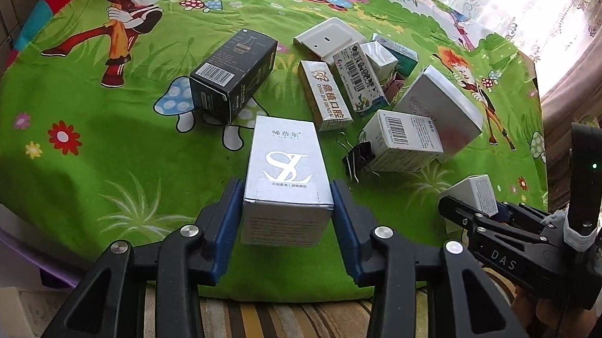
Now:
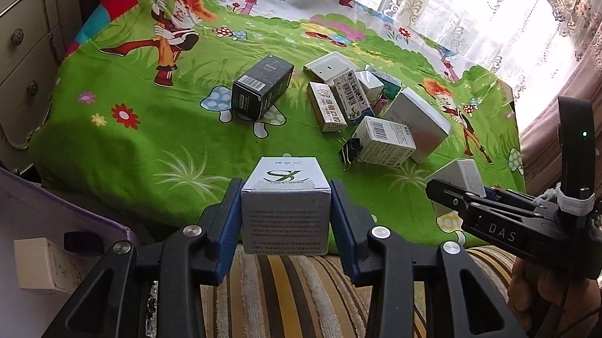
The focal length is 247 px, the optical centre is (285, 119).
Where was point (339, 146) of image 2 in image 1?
[343, 151]
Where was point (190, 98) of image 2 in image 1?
[143, 100]
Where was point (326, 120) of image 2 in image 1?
[325, 116]
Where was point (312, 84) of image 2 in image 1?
[305, 64]
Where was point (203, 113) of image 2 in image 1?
[156, 120]
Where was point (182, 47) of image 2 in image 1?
[140, 30]
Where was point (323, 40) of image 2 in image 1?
[319, 3]
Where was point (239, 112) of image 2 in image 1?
[205, 113]
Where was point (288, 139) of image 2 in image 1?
hidden
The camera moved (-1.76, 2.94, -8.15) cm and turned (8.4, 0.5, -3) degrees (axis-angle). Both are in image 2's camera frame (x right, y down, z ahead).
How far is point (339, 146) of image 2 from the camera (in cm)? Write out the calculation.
Same point in image 1: (343, 151)
Lens distortion: small
Corrected for the turn = (343, 151) rotated by (-8.4, -0.5, 3) degrees = (340, 192)
Disparity in y = 192 - 146 = 46 px
Pixels from centre = 192 - 119 = 73 px
Depth = (focal length * move down - pixels from centre * move ahead) / disparity = (247 * 2.94 - 73 * (-8.15)) / 46 = (726.18 - (-594.95)) / 46 = 1321.13 / 46 = 28.7 cm
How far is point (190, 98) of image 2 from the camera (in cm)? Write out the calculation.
Same point in image 1: (143, 100)
Lens distortion: too large to triangulate
Depth ~ 27.6 cm
